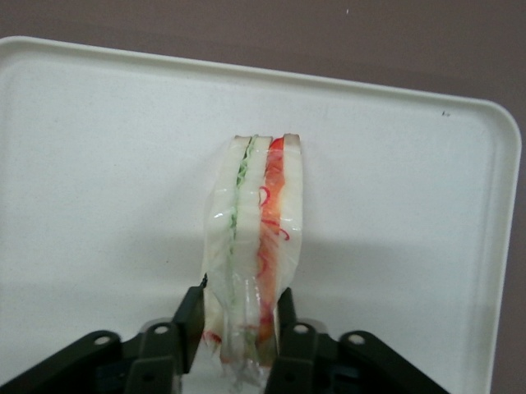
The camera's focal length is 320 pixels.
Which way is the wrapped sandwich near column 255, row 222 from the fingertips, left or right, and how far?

right: 0.7 centimetres

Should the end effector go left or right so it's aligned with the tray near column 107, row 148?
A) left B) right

A)

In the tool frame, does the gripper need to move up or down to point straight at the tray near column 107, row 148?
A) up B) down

A)

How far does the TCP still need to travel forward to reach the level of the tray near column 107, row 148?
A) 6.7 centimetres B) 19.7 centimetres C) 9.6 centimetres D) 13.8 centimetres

A)

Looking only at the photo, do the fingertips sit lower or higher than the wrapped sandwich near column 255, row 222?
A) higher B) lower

B)

